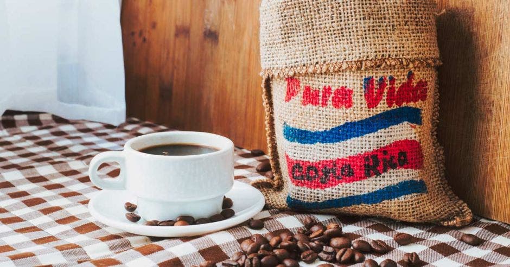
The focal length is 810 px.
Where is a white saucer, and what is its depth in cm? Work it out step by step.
Position in the image: (118, 218)
Edge pixels: (93, 215), (261, 210)
Span in pixels = √((261 − 93)² + (215 − 210)²) = 168 px
Real span ≈ 13.6 cm
Distance = focal length × real span / span in pixels = 810 × 13.6 / 168 = 65.6 cm
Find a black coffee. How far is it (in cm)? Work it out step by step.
Position in the image: (179, 149)
Edge pixels: (139, 150), (218, 149)
Span in pixels = √((218 − 139)² + (150 − 149)²) = 79 px
Real span ≈ 6.6 cm
Distance = focal length × real span / span in pixels = 810 × 6.6 / 79 = 67.7 cm
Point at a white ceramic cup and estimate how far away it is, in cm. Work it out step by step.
Position in the image: (171, 175)
Edge pixels: (88, 172), (233, 177)
Span in pixels = √((233 − 88)² + (177 − 172)²) = 145 px
Real span ≈ 11.3 cm
Distance = focal length × real span / span in pixels = 810 × 11.3 / 145 = 63.1 cm
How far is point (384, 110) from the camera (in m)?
0.659
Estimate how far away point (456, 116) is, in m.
0.707
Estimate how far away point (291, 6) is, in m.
0.668
